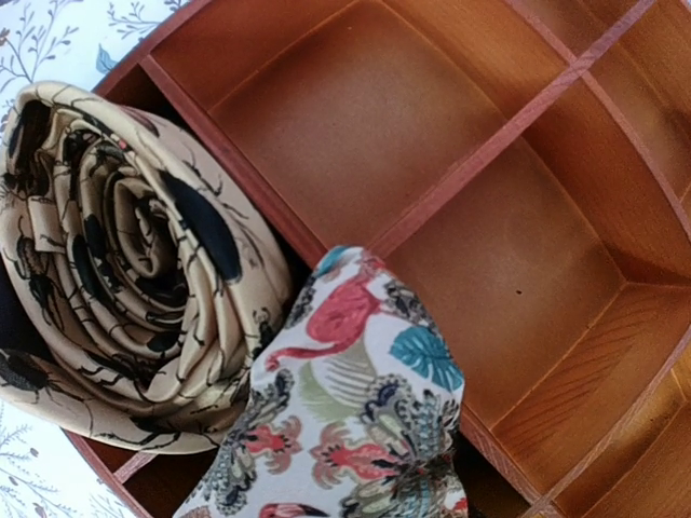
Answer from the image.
Input: Distance of the spot at (625, 485) from camera < 6.3 cm? Answer yes or no.
Output: No.
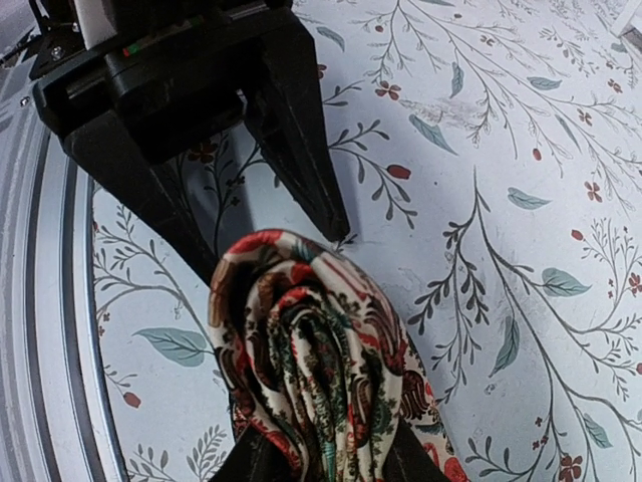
Input: Distance of the spot at (546, 167) from camera < 21 cm? Answer yes or no.
Output: Yes.
